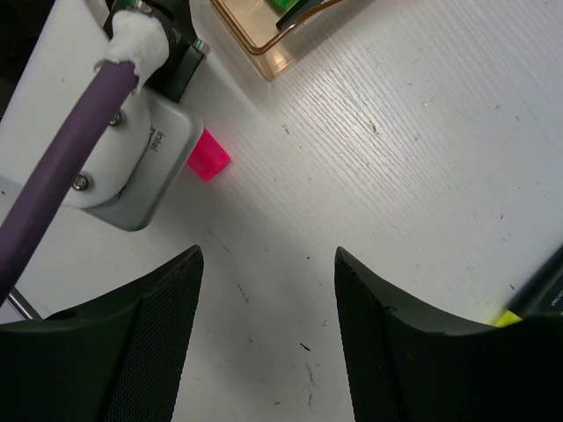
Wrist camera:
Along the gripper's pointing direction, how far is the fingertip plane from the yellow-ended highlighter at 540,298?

22 millimeters

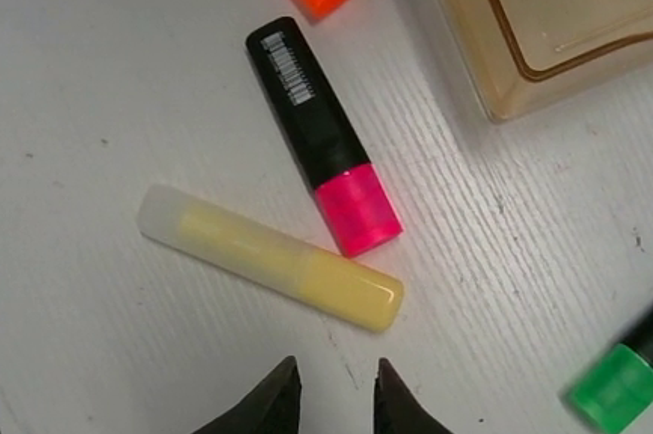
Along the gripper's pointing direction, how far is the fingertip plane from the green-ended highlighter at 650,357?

55 millimeters

